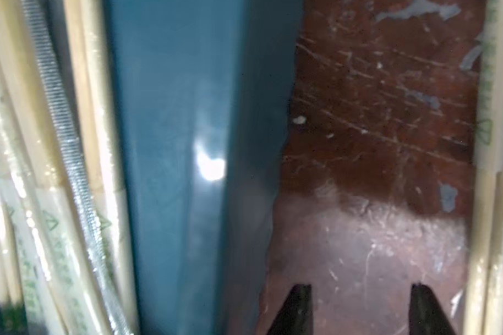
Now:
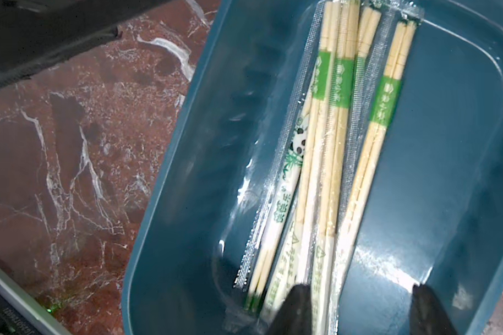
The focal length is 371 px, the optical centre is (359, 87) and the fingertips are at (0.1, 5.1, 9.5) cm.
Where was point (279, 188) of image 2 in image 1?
out of view
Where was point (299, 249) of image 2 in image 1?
[19, 224]
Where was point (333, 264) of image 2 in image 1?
[83, 234]
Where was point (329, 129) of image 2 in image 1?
out of view
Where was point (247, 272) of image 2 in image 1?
out of view
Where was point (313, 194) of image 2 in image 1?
out of view
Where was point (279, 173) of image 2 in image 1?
out of view
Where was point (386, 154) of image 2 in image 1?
[120, 6]
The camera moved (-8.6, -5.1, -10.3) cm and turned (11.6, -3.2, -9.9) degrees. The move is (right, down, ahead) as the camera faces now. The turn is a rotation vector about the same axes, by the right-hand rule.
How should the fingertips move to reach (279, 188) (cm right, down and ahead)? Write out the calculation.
Same point in image 1: out of view, so can't triangulate
Depth by eye ≈ 23.8 cm
Right of the camera ≈ -5.2 cm
Down from the camera ≈ 6.1 cm
Offset = (right, down, depth) − fingertips = (-5.2, 6.1, 23.8) − (0.1, 5.1, 9.5) = (-5.3, 1.0, 14.3) cm
Between the fingers? no
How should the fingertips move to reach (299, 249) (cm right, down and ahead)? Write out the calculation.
Same point in image 1: (19, 224)
Lens distortion: small
Without the rotation = (19, 224) rotated by (-11.6, 3.2, 9.9) degrees = (5, 243)
Disparity in x = 5 − 299 = -294 px
Pixels from centre = 5 − 359 = -354 px
Depth = (focal length × move right − pixels from centre × move ahead) ÷ disparity = (371 × (-8.6) − (-354) × (-10.3)) ÷ (-294) = (-3190.6 − 3646.2) ÷ (-294) = -6836.8 ÷ (-294) = 23.3 cm
Right of the camera ≈ -3.8 cm
Down from the camera ≈ 9.5 cm
Offset = (right, down, depth) − fingertips = (-3.8, 9.5, 23.3) − (0.1, 5.1, 9.5) = (-3.9, 4.4, 13.8) cm
Between the fingers? no
